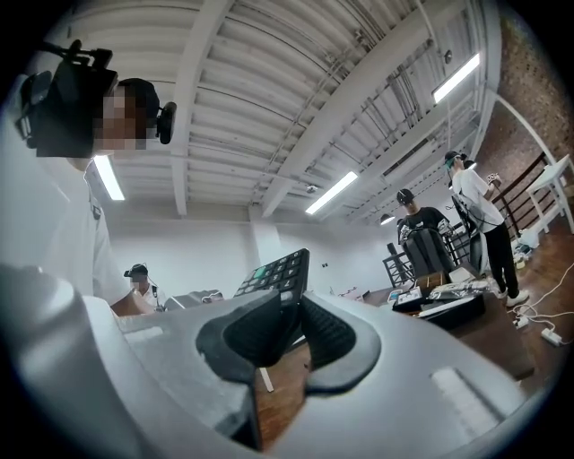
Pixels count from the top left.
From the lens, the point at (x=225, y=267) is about 2.34 metres away.
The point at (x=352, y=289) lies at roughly 3.67 metres from the camera.
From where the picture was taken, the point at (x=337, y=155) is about 2.34 metres away.
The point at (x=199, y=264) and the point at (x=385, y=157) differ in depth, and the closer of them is the point at (x=199, y=264).
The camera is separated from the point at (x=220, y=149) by 1.62 metres.
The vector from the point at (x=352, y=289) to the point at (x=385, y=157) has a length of 3.60 metres.
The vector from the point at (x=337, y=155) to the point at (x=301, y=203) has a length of 1.52 metres.
